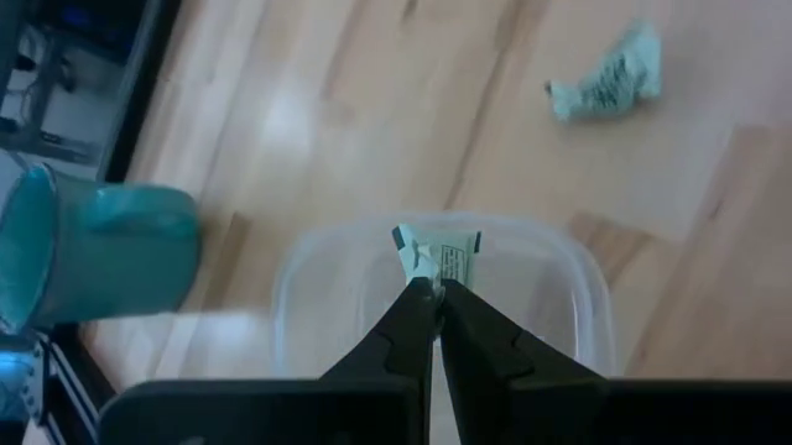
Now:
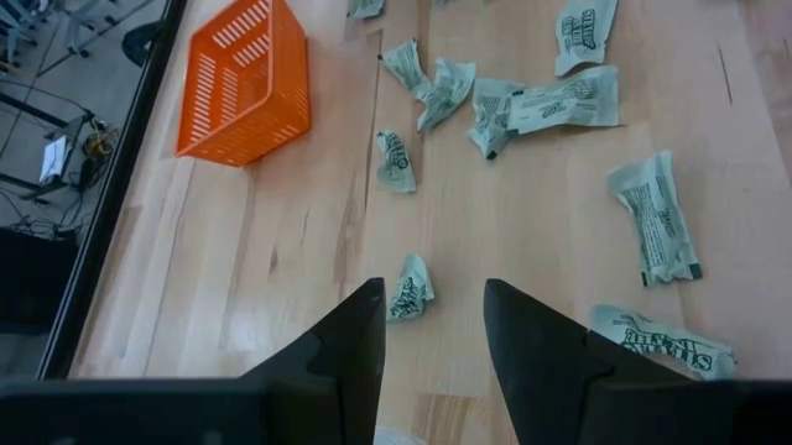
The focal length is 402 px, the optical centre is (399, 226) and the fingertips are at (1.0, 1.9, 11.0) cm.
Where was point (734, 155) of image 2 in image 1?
out of view
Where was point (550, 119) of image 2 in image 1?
out of view
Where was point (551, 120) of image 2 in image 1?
out of view
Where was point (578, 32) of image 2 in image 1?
out of view
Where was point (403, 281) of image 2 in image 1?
[609, 62]
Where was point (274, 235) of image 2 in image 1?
out of view
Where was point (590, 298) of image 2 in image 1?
out of view
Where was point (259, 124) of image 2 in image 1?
out of view
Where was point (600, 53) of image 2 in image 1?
out of view
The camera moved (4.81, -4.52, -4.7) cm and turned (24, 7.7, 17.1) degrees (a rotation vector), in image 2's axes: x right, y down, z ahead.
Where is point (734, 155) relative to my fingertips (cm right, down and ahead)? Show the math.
Same point in image 1: out of view, so can't triangulate
Estimated depth ≈ 18.1 cm
Right of the camera ≈ 15.3 cm
Down from the camera ≈ -3.3 cm
From the fingertips = (right, down, depth) − fingertips = (15.3, -3.3, 18.1) − (1.0, 1.9, 11.0) = (14.3, -5.2, 7.1) cm
Between the fingers? no
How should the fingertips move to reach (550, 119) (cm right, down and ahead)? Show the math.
Same point in image 1: out of view, so can't triangulate
Estimated depth ≈ 22.3 cm
Right of the camera = (x − centre x) × depth / focal length = (550 − 399) × 22.3 / 402 = 8.4 cm
Down from the camera = (y − centre y) × depth / focal length = (119 − 226) × 22.3 / 402 = -5.9 cm
From the fingertips = (right, down, depth) − fingertips = (8.4, -5.9, 22.3) − (1.0, 1.9, 11.0) = (7.4, -7.8, 11.3) cm
Between the fingers? no
